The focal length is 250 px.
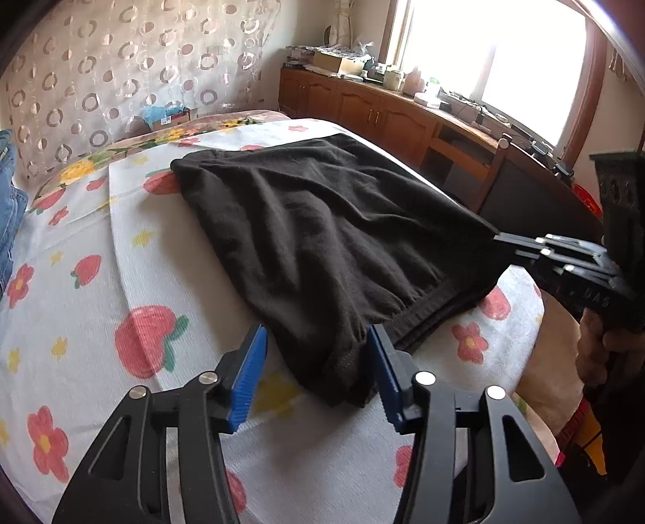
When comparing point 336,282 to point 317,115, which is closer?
point 336,282

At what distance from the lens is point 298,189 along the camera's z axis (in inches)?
8.25

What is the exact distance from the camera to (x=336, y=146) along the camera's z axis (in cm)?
28.9

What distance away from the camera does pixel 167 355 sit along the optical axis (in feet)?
0.408

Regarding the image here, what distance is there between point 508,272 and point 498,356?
12.2 cm

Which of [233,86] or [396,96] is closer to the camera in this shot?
[396,96]

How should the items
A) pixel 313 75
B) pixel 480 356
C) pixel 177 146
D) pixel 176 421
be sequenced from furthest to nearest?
pixel 313 75, pixel 177 146, pixel 480 356, pixel 176 421

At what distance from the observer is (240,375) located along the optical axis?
78 millimetres

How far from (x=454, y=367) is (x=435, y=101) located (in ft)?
5.138

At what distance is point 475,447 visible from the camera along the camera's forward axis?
0.052 metres

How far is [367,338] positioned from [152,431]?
3.84 inches

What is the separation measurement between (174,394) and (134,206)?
0.219 metres

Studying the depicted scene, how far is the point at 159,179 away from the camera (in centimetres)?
23.5

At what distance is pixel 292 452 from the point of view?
0.338ft

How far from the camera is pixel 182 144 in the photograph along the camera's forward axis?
298 mm

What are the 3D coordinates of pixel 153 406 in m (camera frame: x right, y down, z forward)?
(-0.055, 0.045, 0.062)

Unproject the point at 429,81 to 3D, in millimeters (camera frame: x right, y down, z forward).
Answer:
(746, -1255, 1155)
